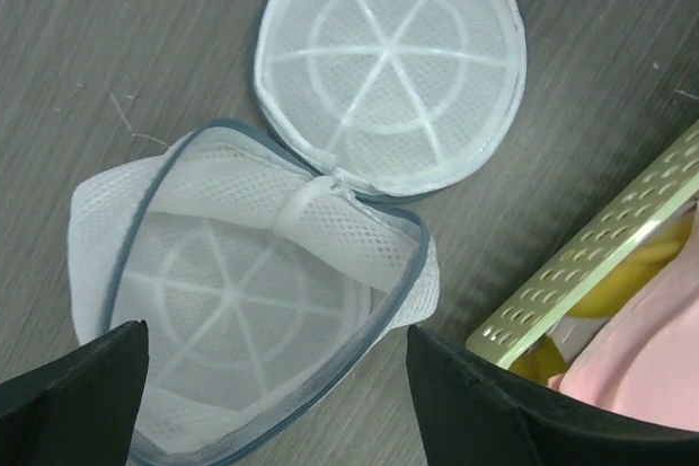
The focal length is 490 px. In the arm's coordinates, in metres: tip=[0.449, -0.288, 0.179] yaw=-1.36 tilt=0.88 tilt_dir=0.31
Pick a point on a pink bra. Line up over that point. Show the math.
Pink bra: pixel (667, 369)
Where the gripper would land: (309, 302)
Offset right in the picture ≈ 0.169 m
Offset up in the picture ≈ -0.027 m
Picture right, in the arm's axes = (cos(yaw), sin(yaw)) = (cos(-1.36), sin(-1.36)) = (0.209, -0.978)
Picture up, in the arm's axes = (-sin(yaw), cos(yaw)) = (0.978, 0.209)
Move = offset right × picture right + offset up × picture up = 0.169 × (0.209, -0.978) + (-0.027) × (0.978, 0.209) = (0.009, -0.171) m
Goal = tip + move = (0.449, -0.288) + (0.009, -0.171) = (0.458, -0.459) m
Length of the move = √(0.009² + (-0.171)²) = 0.171 m
Lined up before moving (within 0.02 m)? 0.171 ≥ 0.02, so no
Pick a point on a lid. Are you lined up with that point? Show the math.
Lid: pixel (388, 76)
Where the gripper would land: (309, 302)
Offset right in the picture ≈ 0.047 m
Offset up in the picture ≈ 0.127 m
Picture right, in the arm's axes = (cos(yaw), sin(yaw)) = (cos(-1.36), sin(-1.36)) = (0.209, -0.978)
Picture up, in the arm's axes = (-sin(yaw), cos(yaw)) = (0.978, 0.209)
Move = offset right × picture right + offset up × picture up = 0.047 × (0.209, -0.978) + 0.127 × (0.978, 0.209) = (0.134, -0.019) m
Goal = tip + move = (0.449, -0.288) + (0.134, -0.019) = (0.583, -0.307) m
Length of the move = √(0.134² + (-0.019)²) = 0.135 m
Lined up (within 0.02 m)? 0.135 ≥ 0.02, so no
